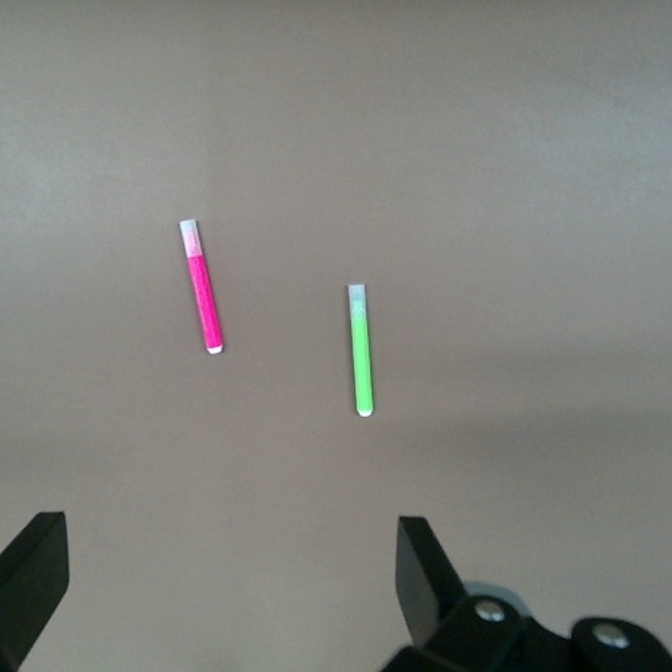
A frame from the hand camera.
Which direction, right or left from the camera's perspective, does the green pen near <356, 291> travel if someone pushes it directly toward the magenta pen near <189, 228>? Answer: left
Suppose a coordinate system puts the green pen near <356, 291> at a lower x than the magenta pen near <189, 228>. Toward which image side, right or left, does x increase? Answer: left
